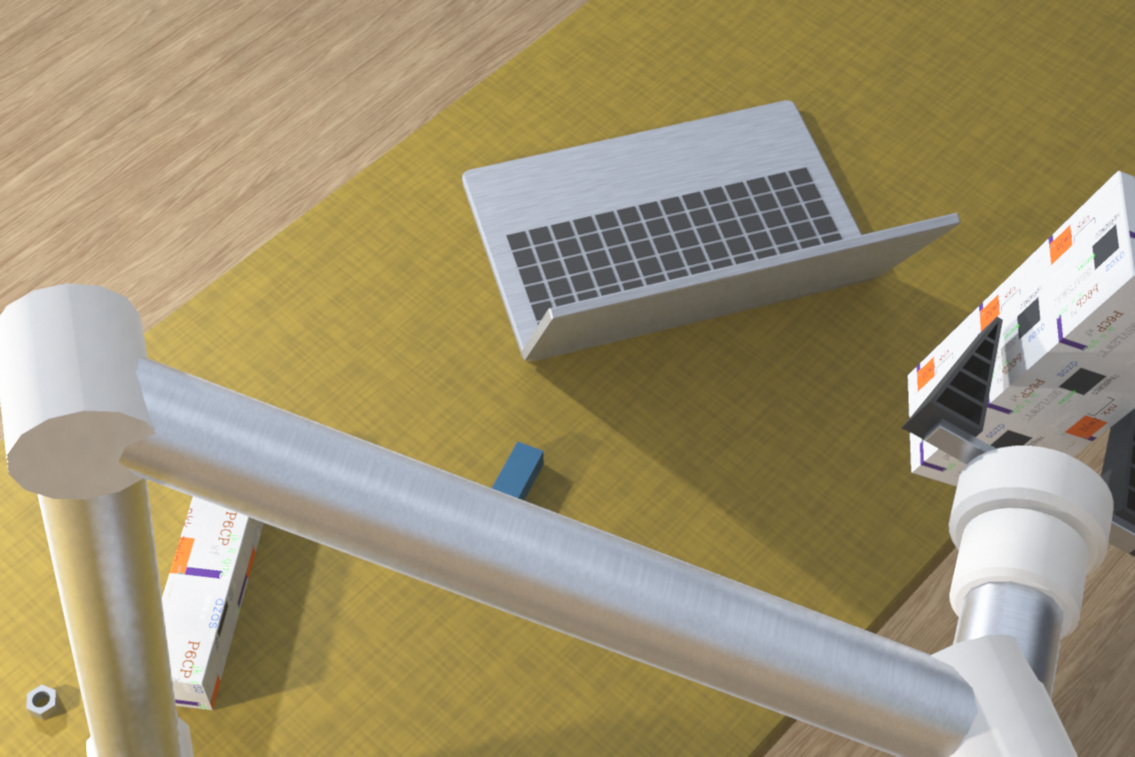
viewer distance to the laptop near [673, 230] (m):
1.4
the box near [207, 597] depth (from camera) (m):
1.2
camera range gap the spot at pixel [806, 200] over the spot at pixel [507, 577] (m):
0.7
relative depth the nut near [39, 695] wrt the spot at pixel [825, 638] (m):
0.4
